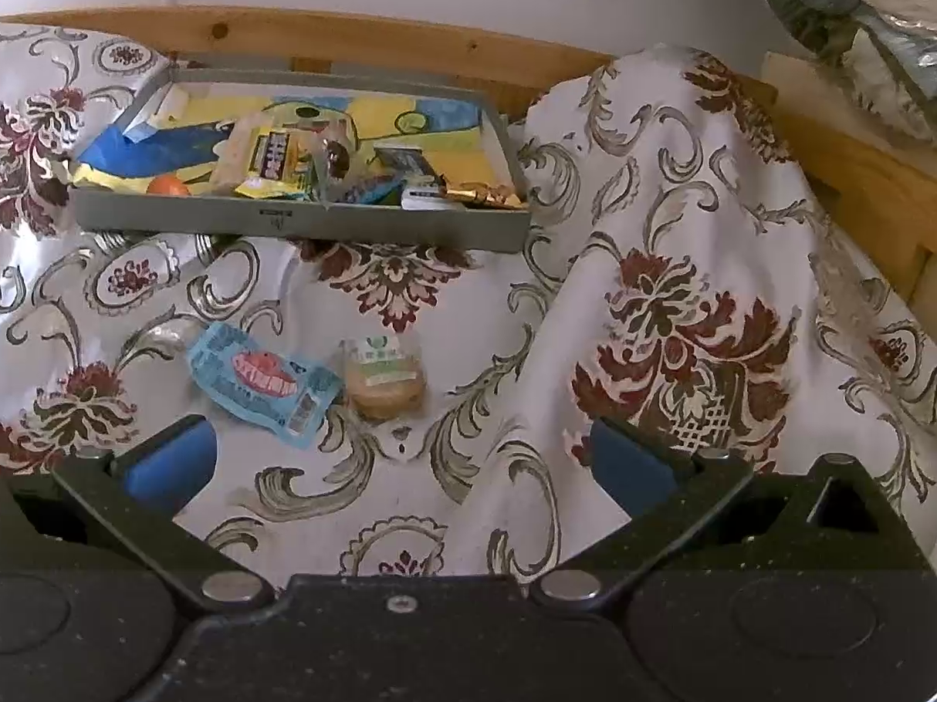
open gripper how much for the round tan biscuit seen at x=385, y=379? Measure in mm. Format: JSON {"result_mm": 47}
Estimate how far from the lens the yellow packet seen at x=276, y=166 is. Measure in mm. Format: JSON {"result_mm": 417}
Find the distance between the round tan biscuit seen at x=385, y=379 and the camera. Measure in mm. Format: JSON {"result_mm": 332}
Compare the depth of the light blue packet seen at x=262, y=381 and the gold foil wrapper seen at x=485, y=195; which is closer to the camera? Format: JSON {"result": "light blue packet"}
What's the camera's distance to the wooden rail seen at x=364, y=38? Measure in mm. Format: JSON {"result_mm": 599}
distance camera the shallow grey tray seen at x=303, y=220
Measure in mm. Format: JSON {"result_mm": 402}
What's the length of the vector from the wooden rail seen at x=364, y=38 to the round tan biscuit seen at x=385, y=379? Measure in mm. Format: JSON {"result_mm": 421}
